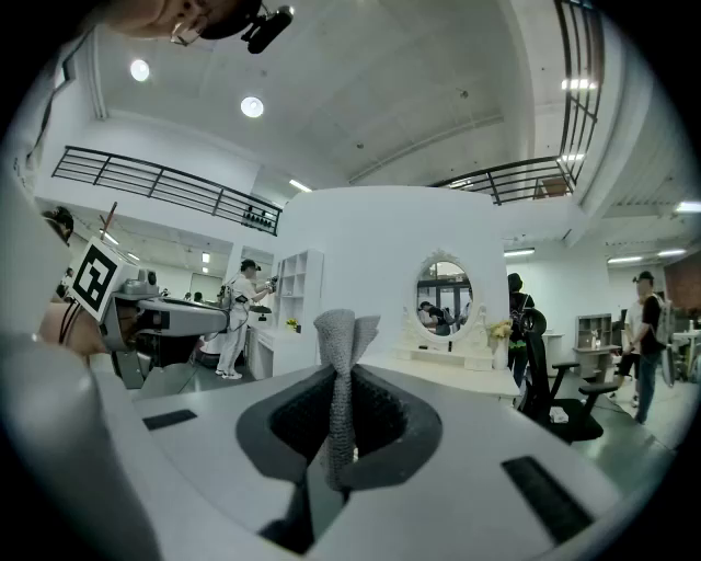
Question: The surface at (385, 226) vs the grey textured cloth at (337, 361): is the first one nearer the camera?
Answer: No.

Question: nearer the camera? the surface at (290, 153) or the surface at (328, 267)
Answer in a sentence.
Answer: The closer one is the surface at (328, 267).

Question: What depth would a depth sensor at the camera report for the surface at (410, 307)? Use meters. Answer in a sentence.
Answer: The surface at (410, 307) sits about 1.28 m away.

